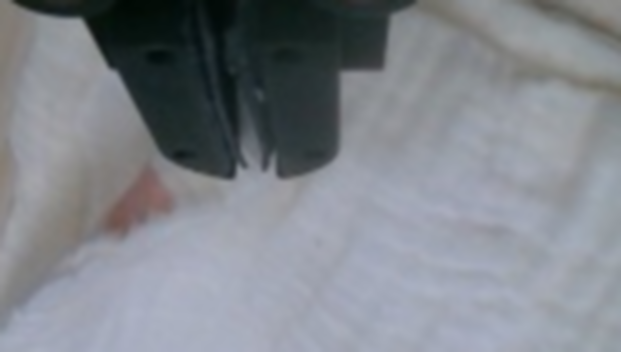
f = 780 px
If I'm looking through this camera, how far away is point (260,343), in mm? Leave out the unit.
184
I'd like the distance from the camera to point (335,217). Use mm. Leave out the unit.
160
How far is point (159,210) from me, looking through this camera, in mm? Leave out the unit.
165
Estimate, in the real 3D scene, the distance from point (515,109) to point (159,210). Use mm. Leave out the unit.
75
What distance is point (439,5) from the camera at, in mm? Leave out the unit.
135
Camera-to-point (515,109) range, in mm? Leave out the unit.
143
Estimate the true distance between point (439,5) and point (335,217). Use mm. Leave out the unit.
49
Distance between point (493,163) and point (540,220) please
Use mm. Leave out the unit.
16
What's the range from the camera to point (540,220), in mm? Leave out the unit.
154
